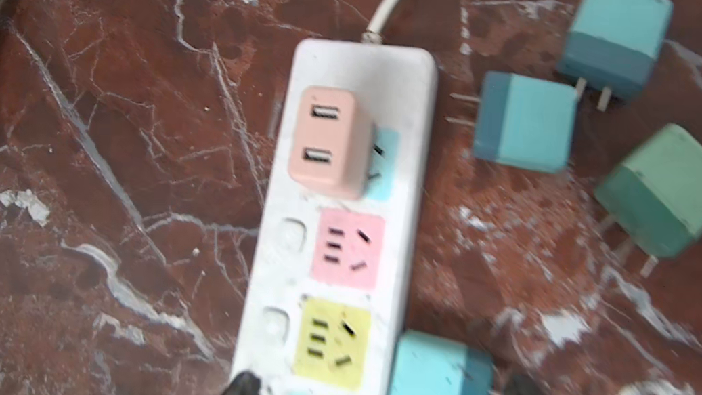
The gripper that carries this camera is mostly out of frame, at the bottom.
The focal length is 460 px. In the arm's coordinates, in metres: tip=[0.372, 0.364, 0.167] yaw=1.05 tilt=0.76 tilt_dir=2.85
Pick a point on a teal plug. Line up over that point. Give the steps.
Teal plug: pixel (440, 390)
Spot straight below the gripper: (440, 318)
Error right in the picture ~ 0.002 m
Error up in the picture ~ -0.027 m
Picture right, in the arm's axes = (cos(yaw), sin(yaw)) = (cos(1.05), sin(1.05)) = (0.498, 0.867)
Picture up, in the arm's axes = (-sin(yaw), cos(yaw)) = (-0.867, 0.498)
Move = error right * picture right + error up * picture up = 0.002 * (0.498, 0.867) + (-0.027) * (-0.867, 0.498) = (0.024, -0.012) m
New position = tip + move = (0.372, 0.364) + (0.024, -0.012) = (0.396, 0.352) m
Length of the move = sqrt(0.024**2 + (-0.012)**2) = 0.027 m
Lined up already (within 0.02 m)? 0.027 >= 0.02, so no
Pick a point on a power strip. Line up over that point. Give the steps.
Power strip: pixel (318, 325)
Spot straight below the gripper: (440, 318)
Error right in the picture ~ -0.058 m
Error up in the picture ~ -0.002 m
Picture right, in the arm's axes = (cos(yaw), sin(yaw)) = (cos(1.05), sin(1.05)) = (0.498, 0.867)
Picture up, in the arm's axes = (-sin(yaw), cos(yaw)) = (-0.867, 0.498)
Move = error right * picture right + error up * picture up = -0.058 * (0.498, 0.867) + (-0.002) * (-0.867, 0.498) = (-0.027, -0.051) m
New position = tip + move = (0.372, 0.364) + (-0.027, -0.051) = (0.345, 0.313) m
Length of the move = sqrt((-0.027)**2 + (-0.051)**2) = 0.058 m
Lined up already (within 0.02 m)? 0.058 >= 0.02, so no
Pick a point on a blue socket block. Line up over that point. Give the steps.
Blue socket block: pixel (620, 23)
Spot straight below the gripper: (440, 318)
Error right in the picture ~ 0.097 m
Error up in the picture ~ 0.136 m
Picture right, in the arm's axes = (cos(yaw), sin(yaw)) = (cos(1.05), sin(1.05)) = (0.498, 0.867)
Picture up, in the arm's axes = (-sin(yaw), cos(yaw)) = (-0.867, 0.498)
Move = error right * picture right + error up * picture up = 0.097 * (0.498, 0.867) + 0.136 * (-0.867, 0.498) = (-0.070, 0.152) m
New position = tip + move = (0.372, 0.364) + (-0.070, 0.152) = (0.302, 0.516) m
Length of the move = sqrt((-0.070)**2 + 0.152**2) = 0.167 m
Lined up already (within 0.02 m)? 0.167 >= 0.02, so no
